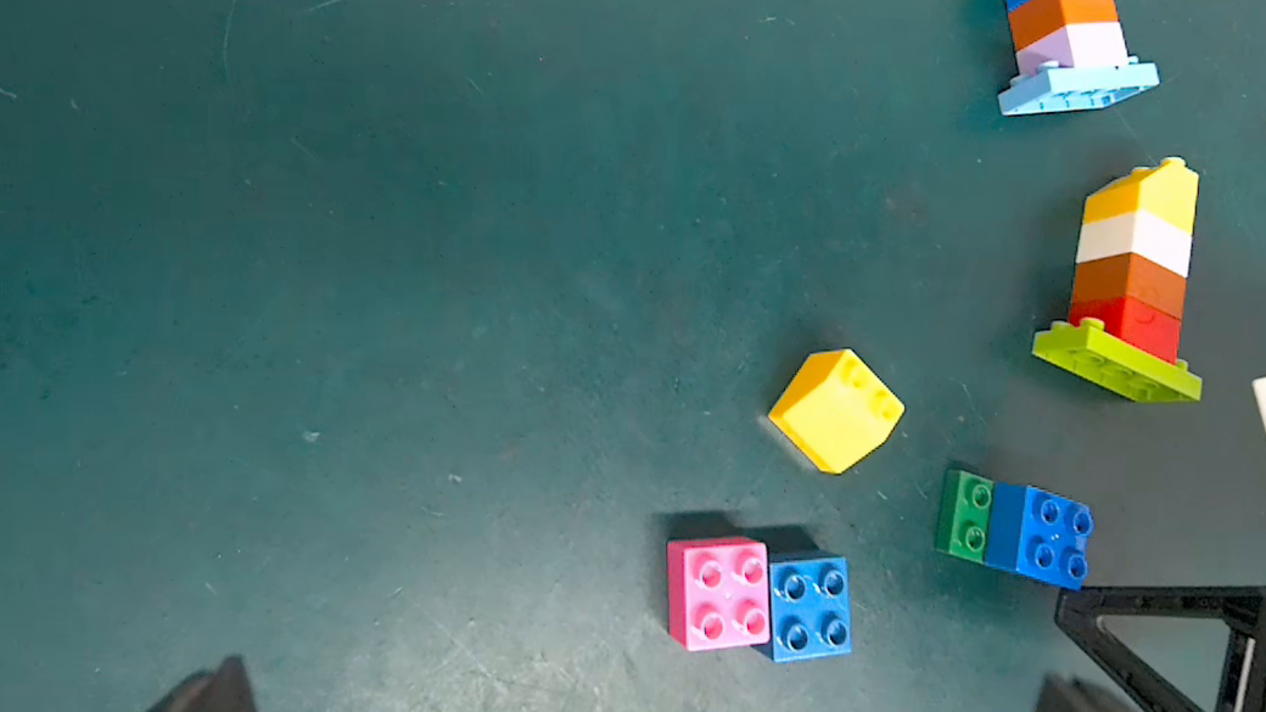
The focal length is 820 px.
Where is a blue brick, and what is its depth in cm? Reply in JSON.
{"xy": [807, 579], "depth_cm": 29.7}
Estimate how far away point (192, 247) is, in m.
0.268
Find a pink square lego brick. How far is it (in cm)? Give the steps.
Pixel: (717, 575)
Endpoints: (670, 595), (768, 592)
Apparent size = sqrt((768 - 670)^2 + (595 - 592)^2) = 98 px
True size: about 3.5 cm
Depth = focal length * true size / apparent size = 820 * 3.5 / 98 = 29.3 cm
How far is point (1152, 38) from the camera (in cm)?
40.8
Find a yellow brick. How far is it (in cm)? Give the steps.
Pixel: (840, 413)
Endpoints: (798, 372), (874, 449)
Apparent size = sqrt((874 - 798)^2 + (449 - 372)^2) = 108 px
True size: about 3.8 cm
Depth = focal length * true size / apparent size = 820 * 3.8 / 108 = 28.9 cm
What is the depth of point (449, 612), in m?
0.273
